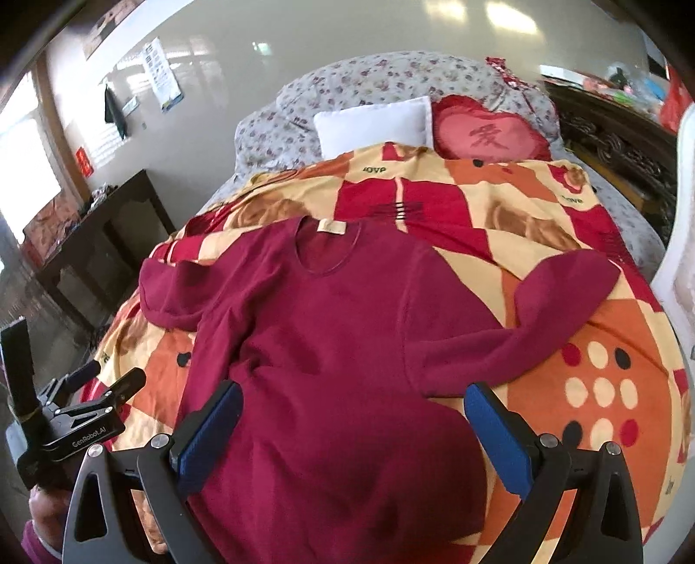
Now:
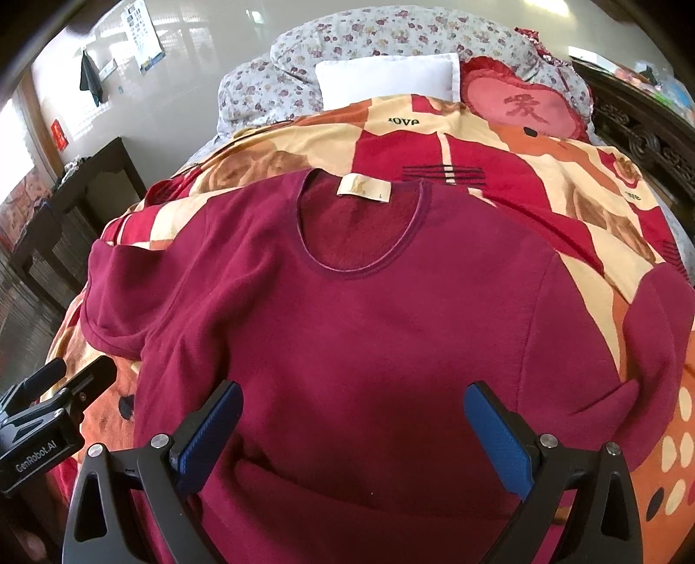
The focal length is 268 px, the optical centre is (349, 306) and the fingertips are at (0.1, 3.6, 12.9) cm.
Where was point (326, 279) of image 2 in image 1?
[311, 277]
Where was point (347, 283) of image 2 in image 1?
[322, 279]
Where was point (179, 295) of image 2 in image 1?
[225, 289]
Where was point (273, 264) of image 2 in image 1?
[282, 271]
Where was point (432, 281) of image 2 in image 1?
[362, 274]
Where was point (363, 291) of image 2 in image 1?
[328, 282]
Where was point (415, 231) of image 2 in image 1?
[356, 249]
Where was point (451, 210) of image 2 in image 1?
[376, 236]
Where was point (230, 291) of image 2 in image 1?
[257, 286]
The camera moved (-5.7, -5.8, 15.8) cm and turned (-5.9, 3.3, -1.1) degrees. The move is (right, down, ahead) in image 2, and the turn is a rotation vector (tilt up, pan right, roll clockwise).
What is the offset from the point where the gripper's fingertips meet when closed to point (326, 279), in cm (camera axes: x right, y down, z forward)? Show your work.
Same point in image 1: (311, 277)
Lens distortion: small
With the camera's turn undone = (311, 277) rotated by (5.9, -3.3, 1.1) degrees = (295, 247)
Shift in y = 247 − 279 = -32 px
Pixels from centre = 247 − 306 = -59 px
Depth = (focal length × move down − pixels from centre × move ahead) / shift = (268 × (-5.8) − (-59) × 15.8) / (-32) = (-1554.4 − (-932.2)) / (-32) = -622.2 / (-32) = 19.4 cm
Right of the camera = (x − centre x) × depth / focal length = (326 − 349) × 19.4 / 268 = -1.7 cm
Down from the camera = (y − centre y) × depth / focal length = (279 − 306) × 19.4 / 268 = -2.0 cm
Offset = (right, down, depth) − fingertips = (-1.7, -2.0, 19.4) − (0.1, 3.6, 12.9) = (-1.8, -5.6, 6.5) cm
Between the fingers? no
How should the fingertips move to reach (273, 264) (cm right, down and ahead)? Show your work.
Same point in image 1: (282, 271)
Lens distortion: small
With the camera's turn undone = (282, 271) rotated by (5.9, -3.3, 1.1) degrees = (265, 240)
Shift in y = 240 − 264 = -24 px
Pixels from centre = 240 − 306 = -66 px
Depth = (focal length × move down − pixels from centre × move ahead) / shift = (268 × (-5.8) − (-66) × 15.8) / (-24) = (-1554.4 − (-1042.8)) / (-24) = -511.6 / (-24) = 21.3 cm
Right of the camera ≈ -6.2 cm
Down from the camera ≈ -3.4 cm
Offset = (right, down, depth) − fingertips = (-6.2, -3.4, 21.3) − (0.1, 3.6, 12.9) = (-6.3, -7.0, 8.4) cm
Between the fingers? no
